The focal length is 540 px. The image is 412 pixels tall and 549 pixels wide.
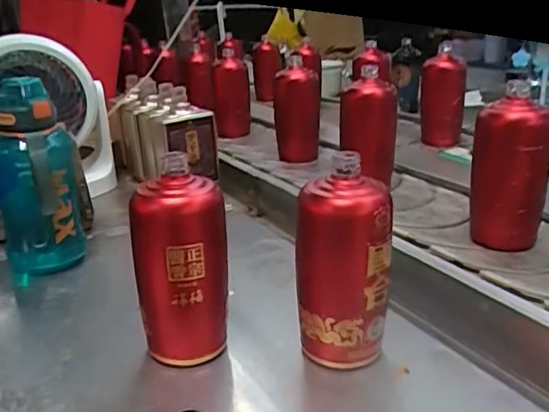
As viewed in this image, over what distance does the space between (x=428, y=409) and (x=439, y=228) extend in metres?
0.306

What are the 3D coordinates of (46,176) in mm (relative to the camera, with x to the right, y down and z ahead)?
(-250, -32, 595)

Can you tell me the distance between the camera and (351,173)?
0.456 m

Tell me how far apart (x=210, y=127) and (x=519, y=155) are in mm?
487

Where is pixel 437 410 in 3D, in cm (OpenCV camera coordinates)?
(13.2, 16.6, 43.7)

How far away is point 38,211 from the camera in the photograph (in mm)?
657

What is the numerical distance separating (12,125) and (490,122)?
20.88 inches

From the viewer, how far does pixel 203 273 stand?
0.465 meters

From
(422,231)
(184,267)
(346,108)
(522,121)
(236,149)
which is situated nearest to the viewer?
(184,267)

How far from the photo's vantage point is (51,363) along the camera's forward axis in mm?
508

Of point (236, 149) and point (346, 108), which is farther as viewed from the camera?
point (236, 149)

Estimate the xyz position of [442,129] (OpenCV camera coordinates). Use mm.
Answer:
(330, -150, 1059)

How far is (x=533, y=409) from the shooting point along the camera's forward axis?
17.13 inches

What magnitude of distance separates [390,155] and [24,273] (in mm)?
539

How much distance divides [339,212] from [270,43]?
1276 millimetres

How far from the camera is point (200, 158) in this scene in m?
0.925

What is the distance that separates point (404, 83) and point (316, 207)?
1.170 m

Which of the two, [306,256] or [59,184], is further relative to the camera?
[59,184]

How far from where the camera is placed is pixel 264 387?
47.8 centimetres

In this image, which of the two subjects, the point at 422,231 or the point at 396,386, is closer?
the point at 396,386

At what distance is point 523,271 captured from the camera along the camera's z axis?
0.596 metres

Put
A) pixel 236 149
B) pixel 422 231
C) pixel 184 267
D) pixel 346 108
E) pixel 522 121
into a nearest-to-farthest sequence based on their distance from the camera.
pixel 184 267 → pixel 522 121 → pixel 422 231 → pixel 346 108 → pixel 236 149

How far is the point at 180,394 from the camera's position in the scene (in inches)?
18.33
